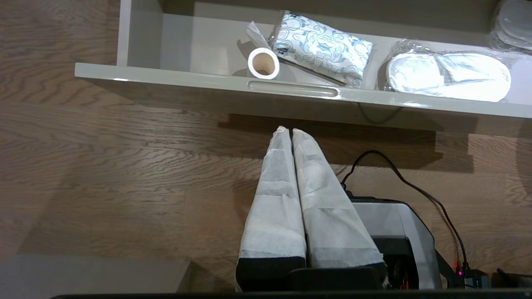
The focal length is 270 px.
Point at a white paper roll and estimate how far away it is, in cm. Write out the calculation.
Position in the image: (263, 60)
Endpoints: (247, 63), (279, 63)
Apparent size = 279 - 247 = 32 px
True size ~ 5.6 cm
Distance = focal length * true size / apparent size = 270 * 5.6 / 32 = 47.2 cm
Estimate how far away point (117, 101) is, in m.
0.919
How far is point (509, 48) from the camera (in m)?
0.620
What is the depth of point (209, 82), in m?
0.357
